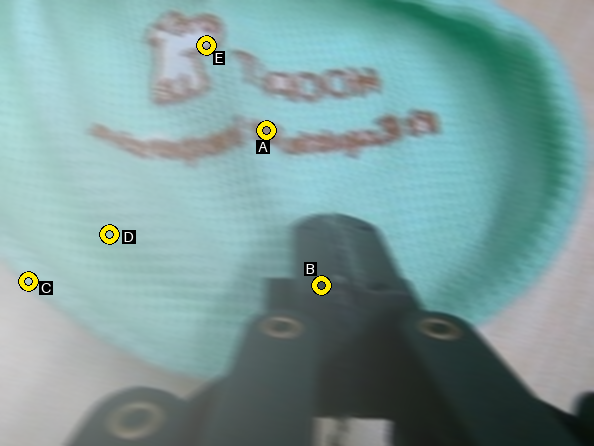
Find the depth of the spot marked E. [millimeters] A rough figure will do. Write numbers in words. one hundred twenty-two millimetres
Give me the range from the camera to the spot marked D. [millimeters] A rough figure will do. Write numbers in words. ninety millimetres
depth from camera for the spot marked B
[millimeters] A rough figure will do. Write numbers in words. seventy-seven millimetres
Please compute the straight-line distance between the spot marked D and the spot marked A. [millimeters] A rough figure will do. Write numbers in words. thirty-nine millimetres
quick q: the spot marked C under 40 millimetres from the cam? no
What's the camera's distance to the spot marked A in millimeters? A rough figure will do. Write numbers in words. one hundred millimetres
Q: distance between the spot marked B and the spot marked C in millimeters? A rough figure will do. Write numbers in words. fifty-nine millimetres
